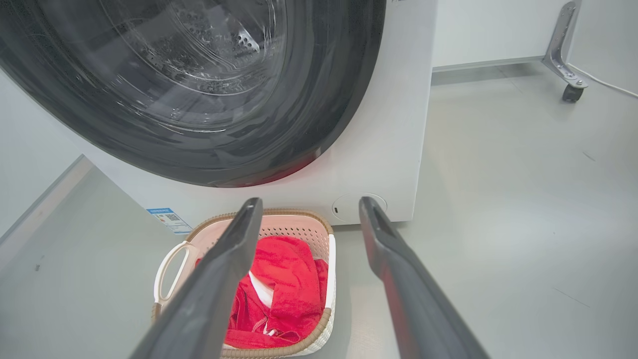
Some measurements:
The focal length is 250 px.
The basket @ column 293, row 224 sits 46 cm from the camera.
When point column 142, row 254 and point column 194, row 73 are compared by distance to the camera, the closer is point column 194, row 73.
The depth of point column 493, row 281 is 45 cm.
